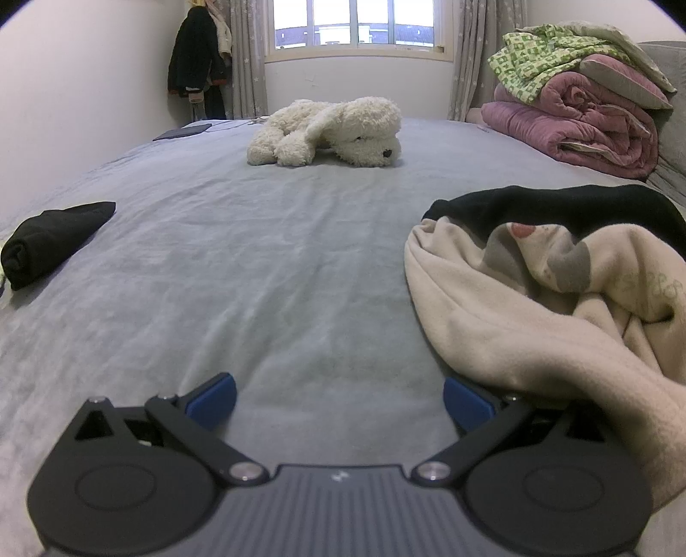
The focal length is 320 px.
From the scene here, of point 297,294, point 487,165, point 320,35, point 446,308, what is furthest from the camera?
point 320,35

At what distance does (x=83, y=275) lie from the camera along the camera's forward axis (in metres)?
0.231

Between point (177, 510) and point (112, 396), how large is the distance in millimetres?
123

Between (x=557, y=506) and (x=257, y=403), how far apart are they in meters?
0.124

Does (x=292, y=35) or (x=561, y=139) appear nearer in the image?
(x=561, y=139)

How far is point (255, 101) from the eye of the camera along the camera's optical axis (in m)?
2.072

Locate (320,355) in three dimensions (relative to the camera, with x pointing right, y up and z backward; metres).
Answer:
(-0.010, -0.027, -0.161)

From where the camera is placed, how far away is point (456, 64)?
1.708m

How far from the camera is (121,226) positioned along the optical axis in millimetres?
317

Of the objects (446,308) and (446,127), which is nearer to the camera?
(446,308)

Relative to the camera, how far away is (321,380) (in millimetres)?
148

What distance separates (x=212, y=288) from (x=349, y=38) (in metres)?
2.654

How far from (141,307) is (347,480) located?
0.636 feet

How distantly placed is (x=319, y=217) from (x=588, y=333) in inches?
10.01

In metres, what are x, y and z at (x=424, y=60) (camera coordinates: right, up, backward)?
(0.629, 1.800, -1.828)

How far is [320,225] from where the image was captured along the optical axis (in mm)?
288

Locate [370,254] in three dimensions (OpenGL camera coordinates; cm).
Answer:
(2.3, 3.6, -24.2)

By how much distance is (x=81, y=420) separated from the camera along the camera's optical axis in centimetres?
7.0

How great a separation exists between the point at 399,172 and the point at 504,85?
2.921 feet

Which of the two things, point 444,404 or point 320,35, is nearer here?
point 444,404

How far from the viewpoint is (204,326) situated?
0.582 ft

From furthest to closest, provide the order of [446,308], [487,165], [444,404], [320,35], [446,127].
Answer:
[320,35] → [446,127] → [487,165] → [446,308] → [444,404]

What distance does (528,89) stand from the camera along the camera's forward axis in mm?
713
